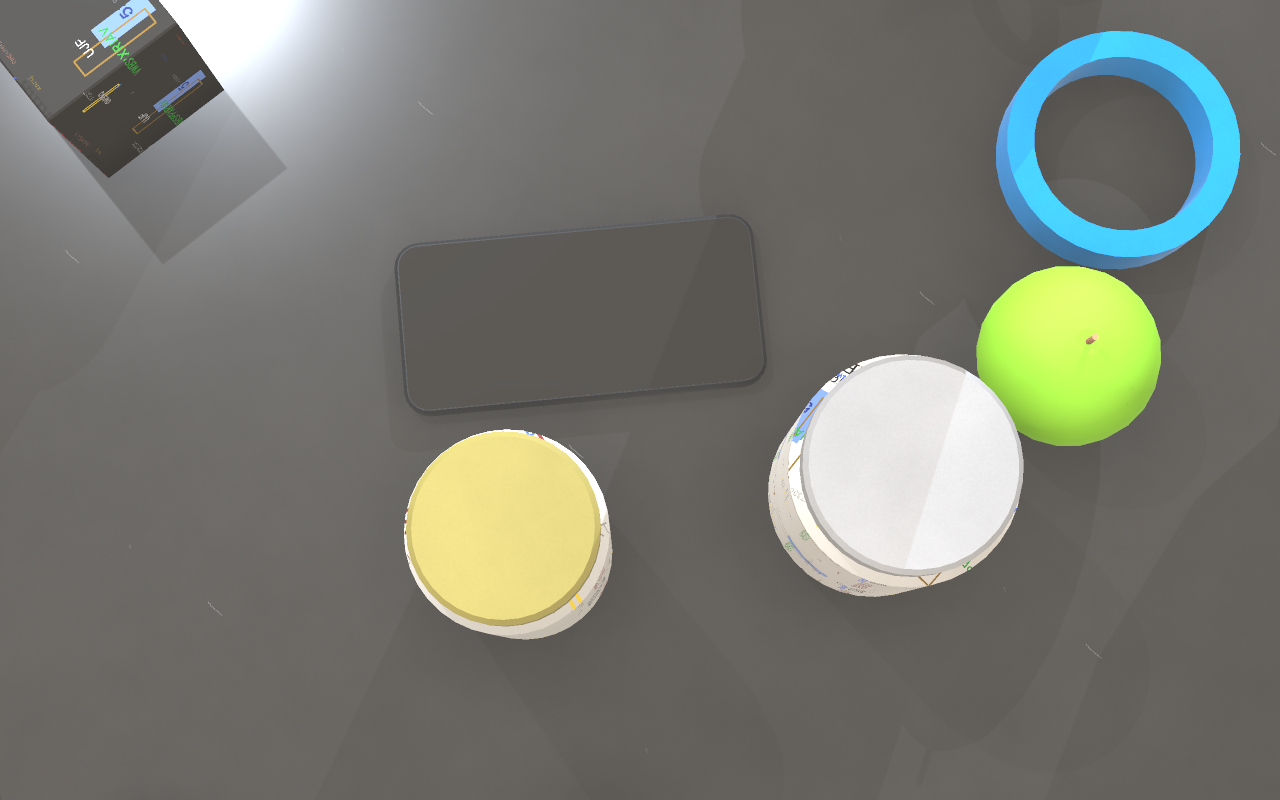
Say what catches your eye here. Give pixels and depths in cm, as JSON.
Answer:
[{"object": "phone", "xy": [579, 315], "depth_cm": 76.8}, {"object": "jar", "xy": [896, 476], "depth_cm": 64.5}]

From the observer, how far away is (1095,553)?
30.06 inches

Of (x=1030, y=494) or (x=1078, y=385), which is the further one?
(x=1030, y=494)

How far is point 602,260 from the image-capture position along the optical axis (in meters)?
0.772

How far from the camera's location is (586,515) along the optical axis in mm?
617

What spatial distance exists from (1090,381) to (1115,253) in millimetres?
78

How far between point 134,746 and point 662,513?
0.240 metres

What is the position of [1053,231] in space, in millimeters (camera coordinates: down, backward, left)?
(-71, -759, -174)

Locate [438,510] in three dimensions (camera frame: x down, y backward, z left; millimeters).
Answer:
(38, -617, 69)

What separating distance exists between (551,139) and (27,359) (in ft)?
0.800

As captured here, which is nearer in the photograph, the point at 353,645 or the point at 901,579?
the point at 901,579

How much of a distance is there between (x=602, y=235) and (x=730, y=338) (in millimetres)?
71

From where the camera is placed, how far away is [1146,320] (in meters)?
0.720

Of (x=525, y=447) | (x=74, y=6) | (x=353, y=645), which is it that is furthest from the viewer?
(x=353, y=645)

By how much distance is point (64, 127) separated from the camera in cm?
71.5

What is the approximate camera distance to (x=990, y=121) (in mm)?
790

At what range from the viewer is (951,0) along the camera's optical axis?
31.43 inches

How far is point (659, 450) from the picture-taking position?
2.521ft
